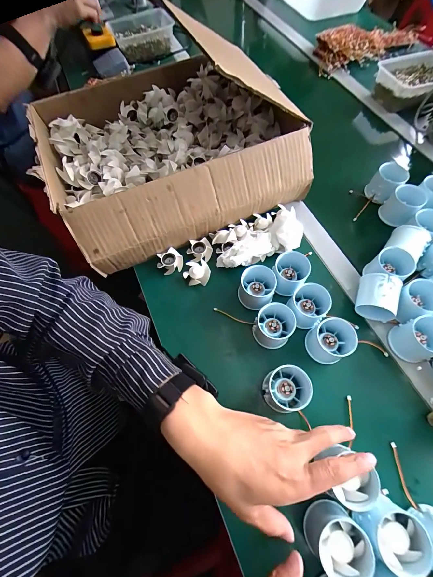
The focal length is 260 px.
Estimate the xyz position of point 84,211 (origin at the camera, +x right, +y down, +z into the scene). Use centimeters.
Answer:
(-18.3, -10.7, 36.0)

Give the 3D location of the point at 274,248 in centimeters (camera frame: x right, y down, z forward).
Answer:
(9.8, -6.7, 43.5)

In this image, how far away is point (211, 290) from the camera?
43.0cm

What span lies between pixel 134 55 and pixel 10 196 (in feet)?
2.260

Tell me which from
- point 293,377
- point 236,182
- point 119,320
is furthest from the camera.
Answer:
point 236,182

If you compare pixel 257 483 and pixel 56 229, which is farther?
pixel 56 229

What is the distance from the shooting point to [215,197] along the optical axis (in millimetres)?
398

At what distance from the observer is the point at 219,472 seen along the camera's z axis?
0.243m

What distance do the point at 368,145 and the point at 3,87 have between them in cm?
99.1

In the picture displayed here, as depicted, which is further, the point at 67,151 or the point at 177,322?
the point at 67,151

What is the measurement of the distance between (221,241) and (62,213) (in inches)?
9.27

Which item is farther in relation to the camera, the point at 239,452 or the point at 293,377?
the point at 293,377

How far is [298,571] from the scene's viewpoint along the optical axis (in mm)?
247

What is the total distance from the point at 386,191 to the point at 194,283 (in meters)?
0.391

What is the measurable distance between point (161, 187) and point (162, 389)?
27.3 centimetres

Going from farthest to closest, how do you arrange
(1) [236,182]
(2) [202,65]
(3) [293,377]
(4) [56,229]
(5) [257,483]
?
(4) [56,229] → (2) [202,65] → (1) [236,182] → (3) [293,377] → (5) [257,483]

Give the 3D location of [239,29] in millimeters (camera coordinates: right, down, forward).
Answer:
(117, -1342, 1317)

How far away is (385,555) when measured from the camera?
0.864 ft

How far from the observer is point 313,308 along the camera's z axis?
1.247ft

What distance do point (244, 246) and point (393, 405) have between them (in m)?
0.301

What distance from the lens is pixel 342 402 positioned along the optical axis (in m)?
0.357

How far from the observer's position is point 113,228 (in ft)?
1.254

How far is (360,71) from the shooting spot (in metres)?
0.700
